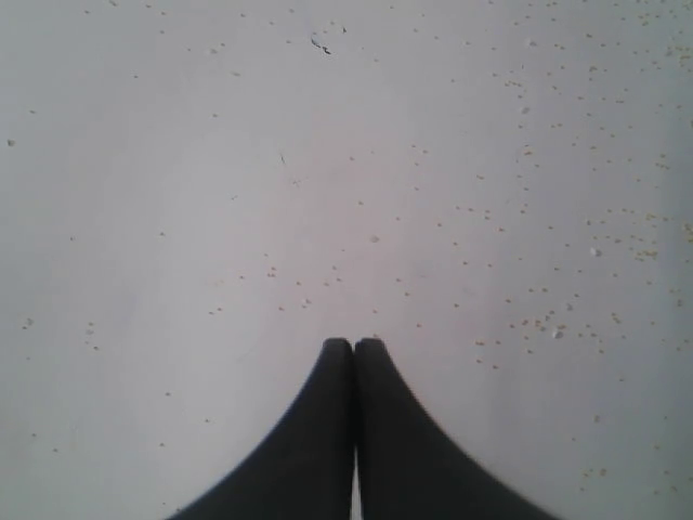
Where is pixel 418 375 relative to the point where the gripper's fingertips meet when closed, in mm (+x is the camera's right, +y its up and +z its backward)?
(38, -44, -169)

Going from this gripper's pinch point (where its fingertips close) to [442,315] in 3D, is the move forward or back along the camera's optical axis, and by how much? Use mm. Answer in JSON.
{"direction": "forward", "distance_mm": 172}

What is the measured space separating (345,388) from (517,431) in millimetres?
224

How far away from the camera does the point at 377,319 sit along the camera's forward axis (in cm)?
29.4

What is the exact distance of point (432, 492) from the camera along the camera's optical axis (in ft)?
0.209

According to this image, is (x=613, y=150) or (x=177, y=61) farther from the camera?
(x=177, y=61)

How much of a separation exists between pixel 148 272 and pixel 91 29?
151 millimetres

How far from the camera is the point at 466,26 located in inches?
12.14

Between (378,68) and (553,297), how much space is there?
0.161m

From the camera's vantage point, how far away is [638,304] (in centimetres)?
28.5

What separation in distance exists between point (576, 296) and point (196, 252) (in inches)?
8.29

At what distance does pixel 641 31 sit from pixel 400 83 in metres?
0.137

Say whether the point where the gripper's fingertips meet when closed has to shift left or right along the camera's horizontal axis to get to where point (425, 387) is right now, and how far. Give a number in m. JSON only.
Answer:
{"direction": "right", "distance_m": 0.042}

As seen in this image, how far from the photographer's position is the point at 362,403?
0.089 m

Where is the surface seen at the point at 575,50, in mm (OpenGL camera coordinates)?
(130, 104, -303)

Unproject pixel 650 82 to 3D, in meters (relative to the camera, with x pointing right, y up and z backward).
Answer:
(0.169, 0.085, -0.298)

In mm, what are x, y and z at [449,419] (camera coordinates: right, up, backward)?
(56, -98, -286)

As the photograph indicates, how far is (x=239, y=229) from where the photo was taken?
0.304 metres

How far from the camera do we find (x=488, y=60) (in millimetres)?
305

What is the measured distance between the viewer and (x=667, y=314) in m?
0.284

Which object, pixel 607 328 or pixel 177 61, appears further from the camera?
pixel 177 61

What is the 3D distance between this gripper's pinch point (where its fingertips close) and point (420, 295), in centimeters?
17.8

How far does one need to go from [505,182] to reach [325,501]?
0.851 ft

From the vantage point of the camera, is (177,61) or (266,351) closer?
(266,351)

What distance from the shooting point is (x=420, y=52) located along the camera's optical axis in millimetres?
308
